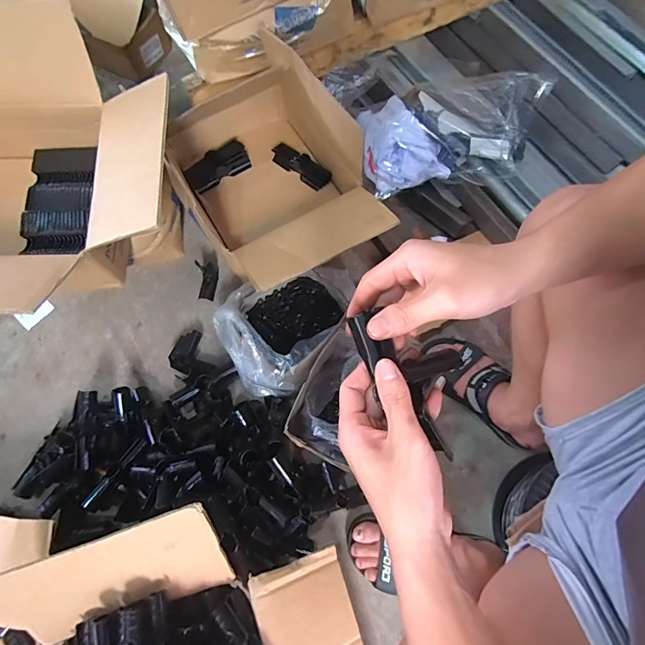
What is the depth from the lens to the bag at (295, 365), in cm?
73.0
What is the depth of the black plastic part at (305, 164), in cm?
83.5
